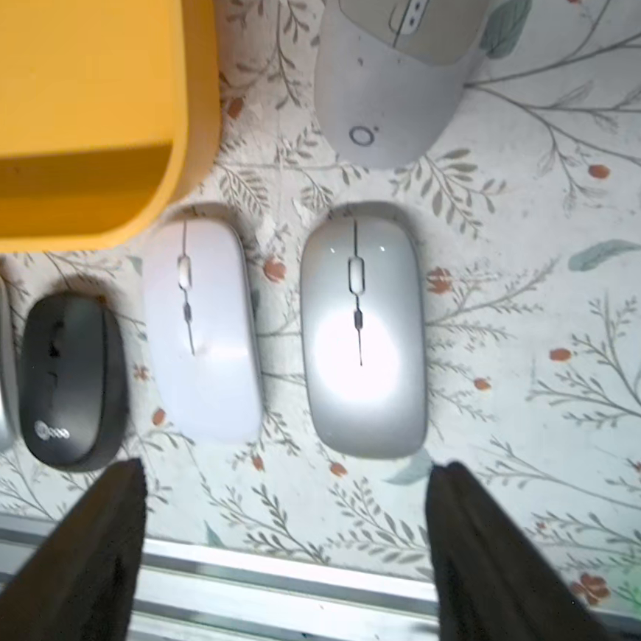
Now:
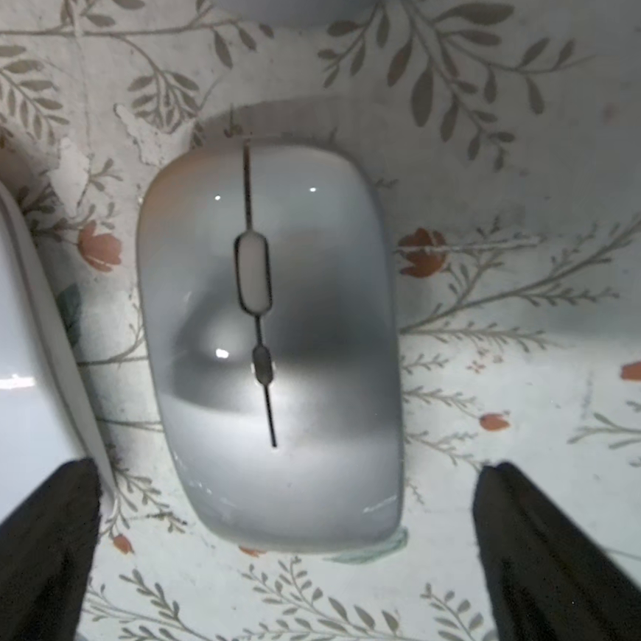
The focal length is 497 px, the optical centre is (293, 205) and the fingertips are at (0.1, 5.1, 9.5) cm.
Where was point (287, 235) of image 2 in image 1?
[373, 262]
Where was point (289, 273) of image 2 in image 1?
[373, 284]
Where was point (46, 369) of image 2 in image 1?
[247, 329]
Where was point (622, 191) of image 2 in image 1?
[537, 253]
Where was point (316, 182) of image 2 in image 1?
[386, 237]
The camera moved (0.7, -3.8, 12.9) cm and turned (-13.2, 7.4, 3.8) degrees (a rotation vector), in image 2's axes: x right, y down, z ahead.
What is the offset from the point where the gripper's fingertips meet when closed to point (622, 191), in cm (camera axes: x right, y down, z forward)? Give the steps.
Same point in image 1: (537, 253)
Lens distortion: small
Corrected for the turn = (537, 253) rotated by (13.2, -7.4, -3.8) degrees = (462, 125)
Shift in x = 462 - 622 = -160 px
Pixels from centre = 462 - 293 = 169 px
Depth = (focal length * move right - pixels from centre * move ahead) / shift = (497 * 0.7 - 169 * 12.9) / (-160) = (347.9 - 2180.1) / (-160) = -1832.2 / (-160) = 11.5 cm
Right of the camera = (x - centre x) * depth / focal length = (622 - 293) * 11.5 / 497 = 7.6 cm
Down from the camera = (y - centre y) * depth / focal length = (191 - 205) * 11.5 / 497 = -0.3 cm
From the fingertips = (right, down, depth) - fingertips = (7.6, -0.3, 11.5) - (0.1, 5.1, 9.5) = (7.5, -5.4, 2.0) cm
If I closed now, would that point be between the fingertips? no
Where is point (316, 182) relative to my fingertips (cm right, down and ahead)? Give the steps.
Same point in image 1: (386, 237)
Lens distortion: small, but non-square pixels can throw off triangulation
Depth ≈ 10.5 cm
Right of the camera = (x - centre x) * depth / focal length = (316 - 293) * 10.5 / 497 = 0.5 cm
Down from the camera = (y - centre y) * depth / focal length = (182 - 205) * 10.5 / 497 = -0.5 cm
From the fingertips = (right, down, depth) - fingertips = (0.5, -0.5, 10.5) - (0.1, 5.1, 9.5) = (0.4, -5.6, 1.0) cm
If I closed now, would that point be between the fingertips? no
